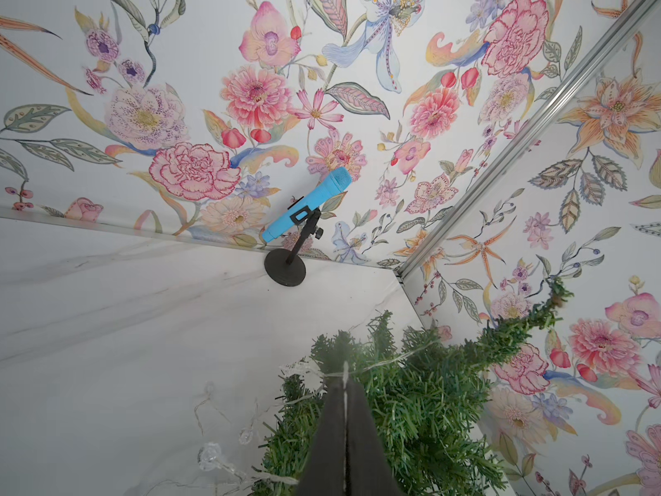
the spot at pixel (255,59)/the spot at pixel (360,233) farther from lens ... The spot at pixel (360,233)
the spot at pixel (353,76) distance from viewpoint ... 532 mm
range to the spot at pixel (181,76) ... 459 mm
